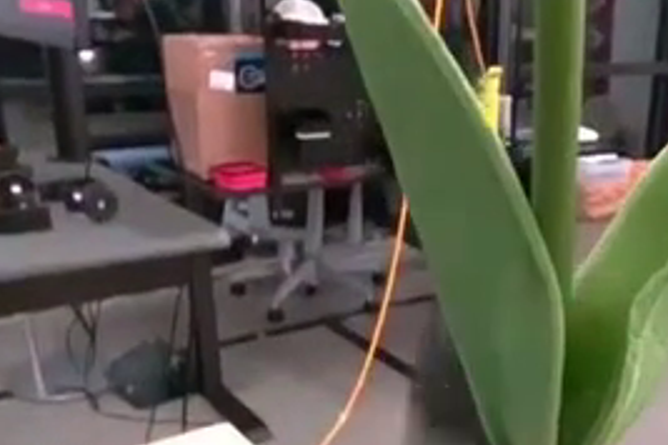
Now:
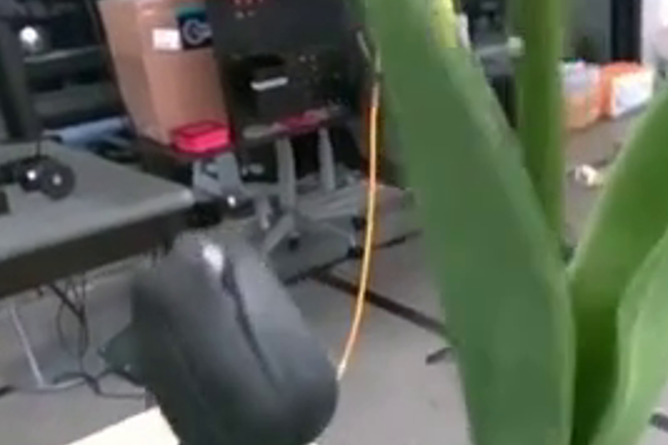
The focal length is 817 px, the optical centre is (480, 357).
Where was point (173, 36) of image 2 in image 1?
[229, 78]
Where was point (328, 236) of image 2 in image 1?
[347, 288]
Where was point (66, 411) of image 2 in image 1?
[62, 424]
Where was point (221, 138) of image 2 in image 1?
[259, 181]
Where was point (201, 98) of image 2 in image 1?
[246, 140]
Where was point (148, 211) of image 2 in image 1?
[186, 246]
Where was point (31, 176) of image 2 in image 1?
[77, 197]
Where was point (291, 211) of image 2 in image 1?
[314, 258]
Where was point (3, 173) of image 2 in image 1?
[50, 190]
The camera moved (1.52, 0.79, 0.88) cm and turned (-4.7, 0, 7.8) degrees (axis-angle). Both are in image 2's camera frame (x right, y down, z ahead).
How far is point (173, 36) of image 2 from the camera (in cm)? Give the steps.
Same point in image 1: (229, 78)
Lens distortion: small
Corrected for the turn = (229, 78) rotated by (4.7, 0, -7.8) degrees = (180, 39)
Parallax in x = 180 - 173 = 7 px, too small to triangulate
Estimated depth ~ 208.6 cm
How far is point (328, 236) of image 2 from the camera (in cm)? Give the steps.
Same point in image 1: (347, 288)
Lens distortion: small
Corrected for the turn = (347, 288) rotated by (4.7, 0, -7.8) degrees = (333, 239)
Parallax in x = 333 - 328 = 5 px, too small to triangulate
Estimated depth ~ 349.0 cm
